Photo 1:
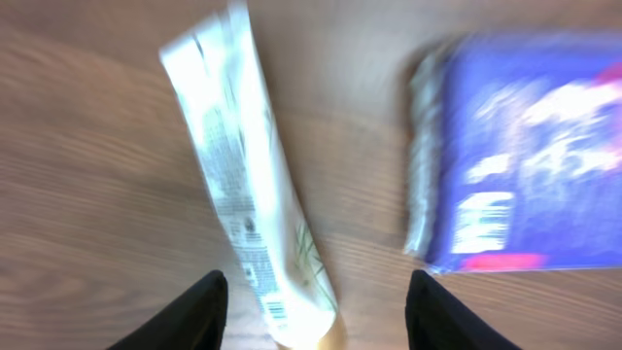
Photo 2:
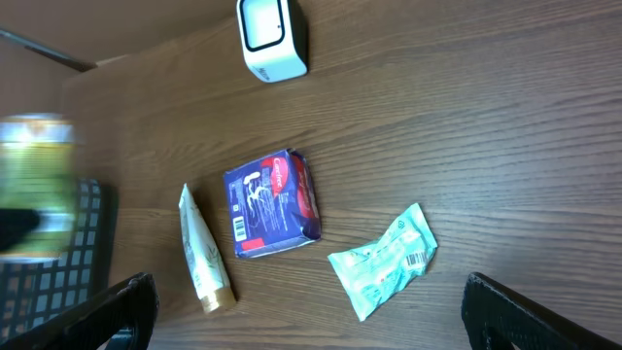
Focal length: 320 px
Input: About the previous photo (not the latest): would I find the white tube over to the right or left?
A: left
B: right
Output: A
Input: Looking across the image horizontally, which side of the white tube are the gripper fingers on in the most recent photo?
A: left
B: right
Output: B
